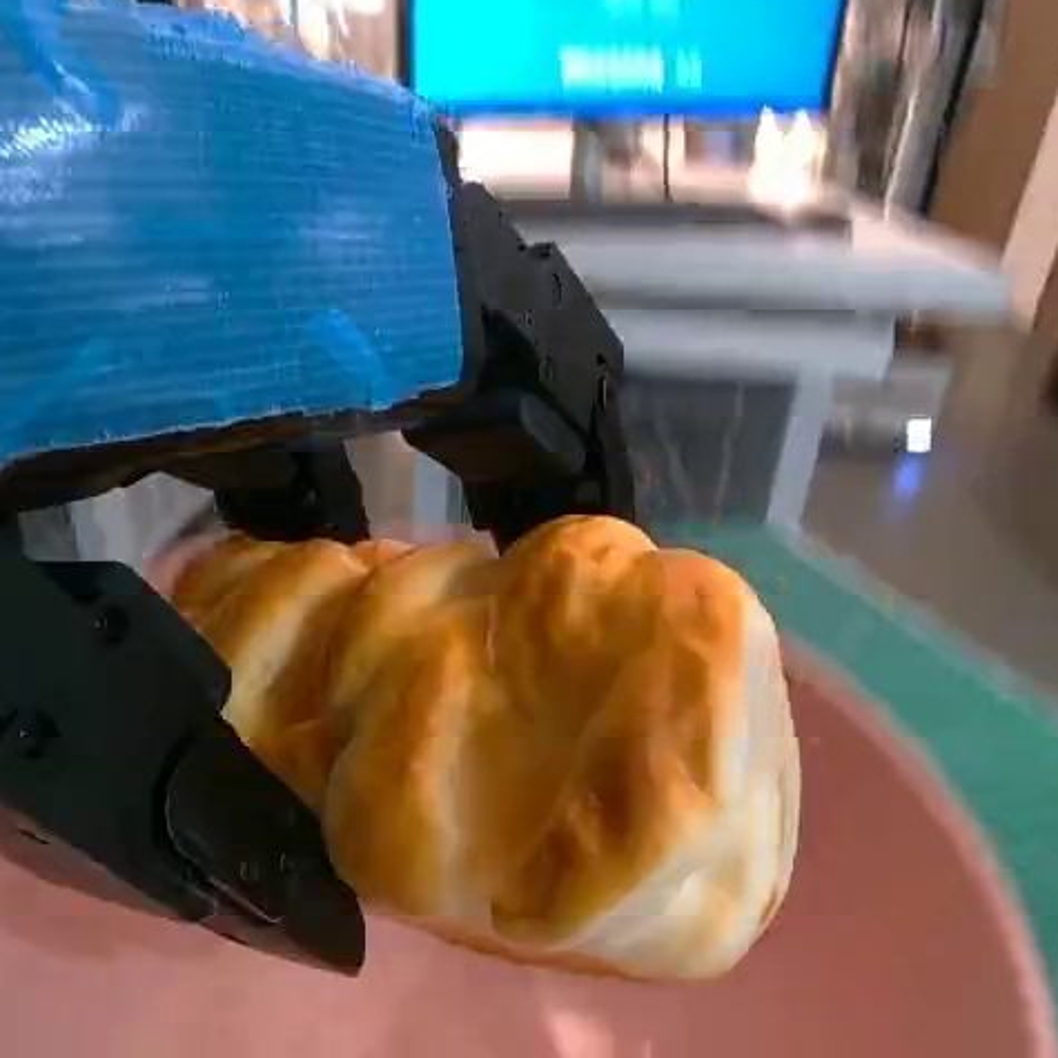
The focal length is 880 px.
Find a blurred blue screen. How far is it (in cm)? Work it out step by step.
Location: (624, 50)
Endpoints: (410, 53), (829, 53)
Size in pixels = 829 − 410 = 419 px
True size ≈ 48.1 cm
Distance from the camera = focal length × true size / size in pixels = 880 × 48.1 / 419 = 101.0 cm
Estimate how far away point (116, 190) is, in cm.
6.1
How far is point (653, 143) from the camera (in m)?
1.069
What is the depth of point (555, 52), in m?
0.951
